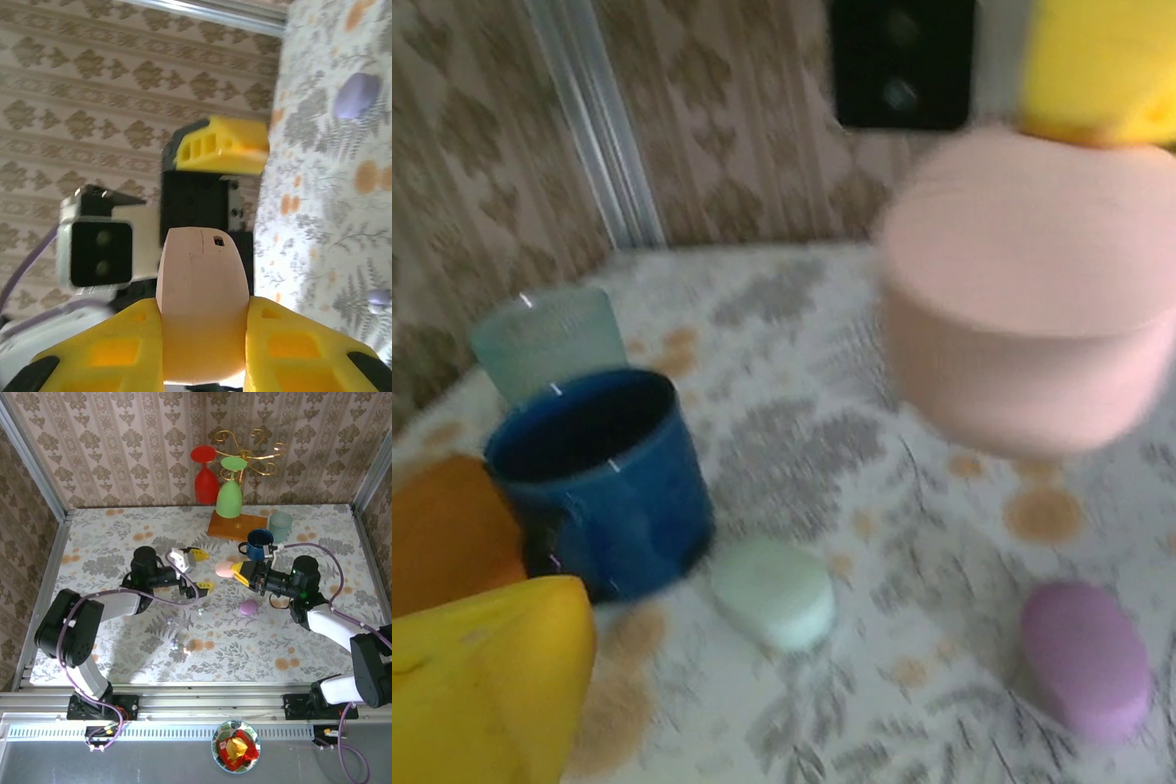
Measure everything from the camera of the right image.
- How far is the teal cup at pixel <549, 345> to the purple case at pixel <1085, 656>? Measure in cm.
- Around 30.2 cm.
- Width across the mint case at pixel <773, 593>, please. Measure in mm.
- Around 43 mm.
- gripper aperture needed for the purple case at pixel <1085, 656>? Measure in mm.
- Around 42 mm.
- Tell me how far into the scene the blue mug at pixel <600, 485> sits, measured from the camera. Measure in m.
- Around 0.298 m.
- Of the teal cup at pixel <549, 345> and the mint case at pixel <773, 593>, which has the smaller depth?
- The mint case.
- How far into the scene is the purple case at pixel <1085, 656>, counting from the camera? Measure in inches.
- Around 10.2 in.
